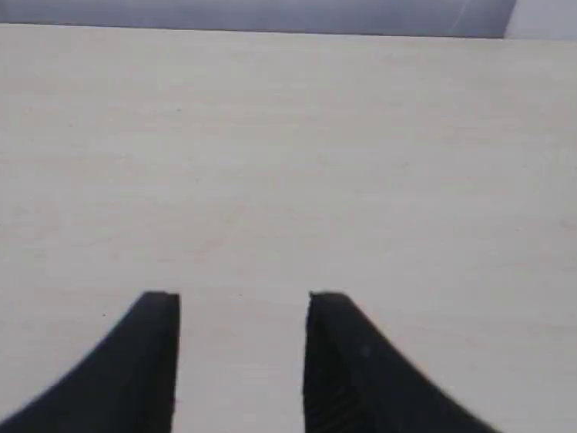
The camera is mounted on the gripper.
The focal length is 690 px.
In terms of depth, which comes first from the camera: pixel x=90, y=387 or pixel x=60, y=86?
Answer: pixel x=90, y=387
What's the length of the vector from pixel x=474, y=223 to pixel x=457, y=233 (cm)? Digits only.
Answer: 1.8
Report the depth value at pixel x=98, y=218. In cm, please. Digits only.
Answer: 41.1
